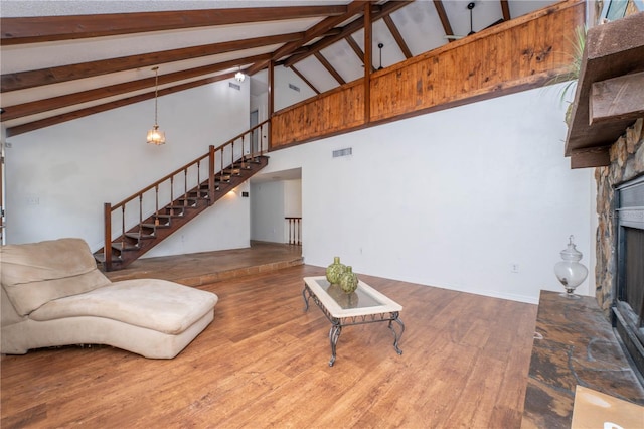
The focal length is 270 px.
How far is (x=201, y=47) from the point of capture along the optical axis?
13.2ft

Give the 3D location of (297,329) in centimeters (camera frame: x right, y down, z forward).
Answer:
(-25, 116, 273)

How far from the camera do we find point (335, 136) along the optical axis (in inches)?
218

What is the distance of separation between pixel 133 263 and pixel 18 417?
156 inches

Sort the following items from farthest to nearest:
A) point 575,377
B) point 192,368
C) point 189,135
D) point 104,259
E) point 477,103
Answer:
point 189,135 → point 104,259 → point 477,103 → point 192,368 → point 575,377

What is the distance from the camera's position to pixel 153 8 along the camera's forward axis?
260 cm

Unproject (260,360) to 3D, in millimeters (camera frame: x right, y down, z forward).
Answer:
(-501, 1177, 2193)

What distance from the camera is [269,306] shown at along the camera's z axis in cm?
336

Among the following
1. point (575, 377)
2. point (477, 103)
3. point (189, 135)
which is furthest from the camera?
point (189, 135)

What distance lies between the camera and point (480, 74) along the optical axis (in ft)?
12.5

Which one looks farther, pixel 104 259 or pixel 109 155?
pixel 109 155

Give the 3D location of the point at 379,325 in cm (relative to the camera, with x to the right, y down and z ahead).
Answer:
(61, 117, 285)

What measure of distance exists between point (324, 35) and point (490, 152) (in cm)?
485

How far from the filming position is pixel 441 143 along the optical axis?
164 inches

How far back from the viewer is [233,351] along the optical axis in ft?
7.61

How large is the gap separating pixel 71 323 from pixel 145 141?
15.2 ft

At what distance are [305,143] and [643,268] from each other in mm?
5501

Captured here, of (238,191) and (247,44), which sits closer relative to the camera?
(247,44)

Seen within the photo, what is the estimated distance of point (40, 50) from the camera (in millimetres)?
2645

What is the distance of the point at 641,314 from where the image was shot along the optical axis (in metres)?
1.25

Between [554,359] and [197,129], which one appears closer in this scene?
[554,359]

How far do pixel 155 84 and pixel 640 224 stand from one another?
6.45 m

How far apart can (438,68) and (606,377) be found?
4.22 metres
